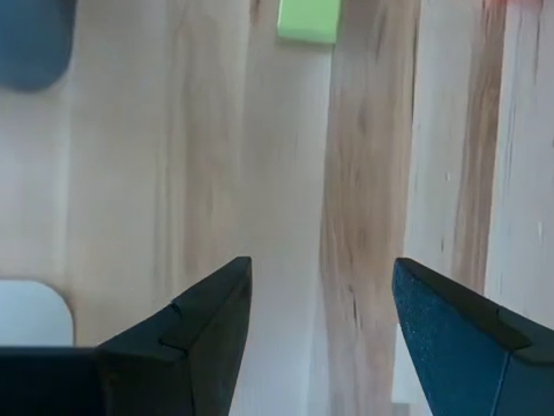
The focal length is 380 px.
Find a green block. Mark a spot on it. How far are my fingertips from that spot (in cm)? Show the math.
Where the fingertips would meet: at (329, 276), depth ≈ 11.0 cm
Green block: at (300, 29), depth ≈ 17.9 cm
Ahead = object depth - fingertip depth = 17.9 - 11.0 = 6.9 cm
Right of the fingertips ≈ -0.7 cm
Down from the fingertips ≈ -10.6 cm
Total distance = sqrt(ahead^2 + right^2 + down^2) = sqrt(6.9^2 + (-0.7)^2 + (-10.6)^2) = 12.7 cm
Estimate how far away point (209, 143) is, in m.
0.192
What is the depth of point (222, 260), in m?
0.194
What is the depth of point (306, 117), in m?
0.191
